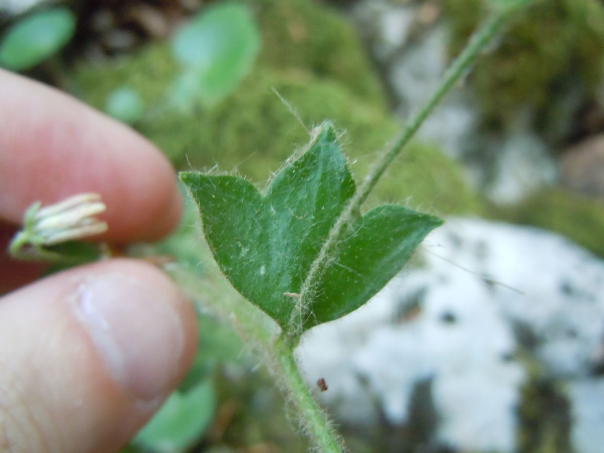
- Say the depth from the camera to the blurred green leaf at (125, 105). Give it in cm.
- Roughly 14.3 cm.
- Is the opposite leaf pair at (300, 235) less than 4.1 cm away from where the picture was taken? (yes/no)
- No.
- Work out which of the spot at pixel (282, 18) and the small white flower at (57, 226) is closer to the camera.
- The small white flower at (57, 226) is closer.
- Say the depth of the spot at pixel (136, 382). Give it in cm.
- The camera is 8.3 cm from the spot at pixel (136, 382).
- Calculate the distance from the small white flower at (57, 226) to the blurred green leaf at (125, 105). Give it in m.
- 0.068 m
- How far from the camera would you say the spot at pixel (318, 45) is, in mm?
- Close to 179 mm.
